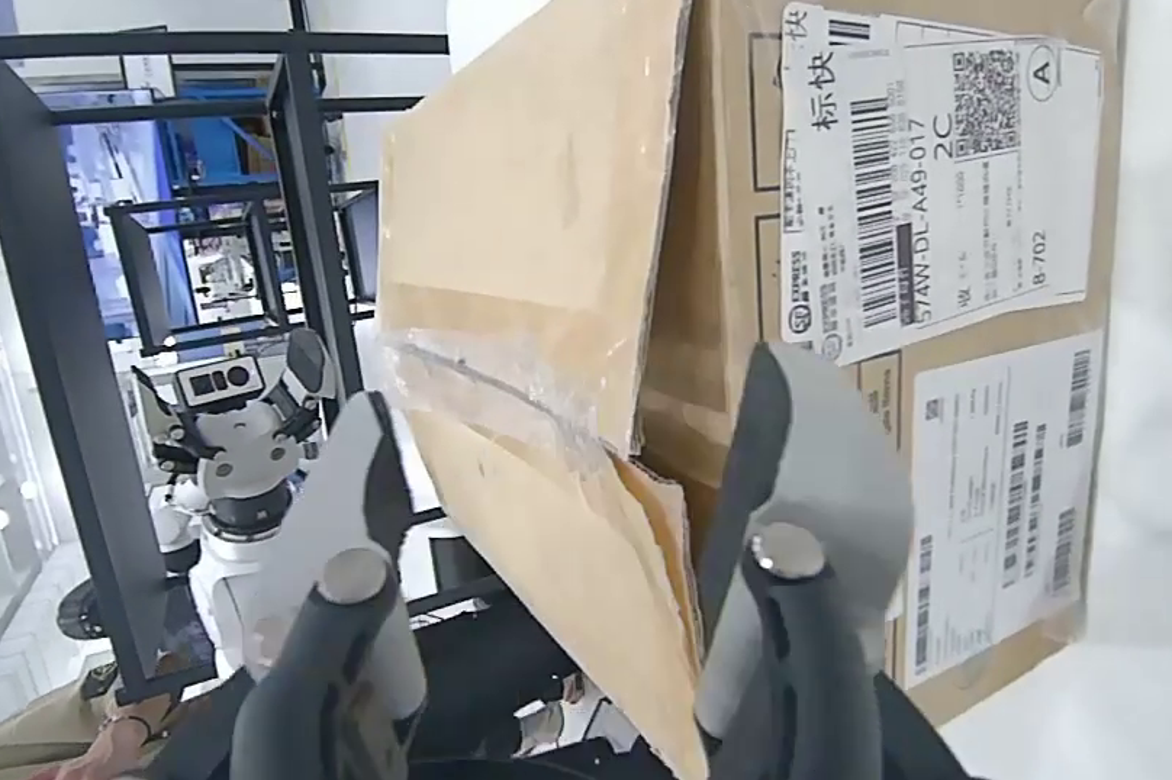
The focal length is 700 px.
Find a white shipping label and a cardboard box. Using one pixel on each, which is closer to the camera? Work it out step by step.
White shipping label: at (940, 177), depth ~ 18.5 cm
Cardboard box: at (546, 177), depth ~ 20.7 cm
Compare the depths: 18.5 < 20.7
Closer: white shipping label
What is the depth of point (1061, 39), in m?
0.197
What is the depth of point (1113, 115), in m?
0.214
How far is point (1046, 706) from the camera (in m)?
0.278
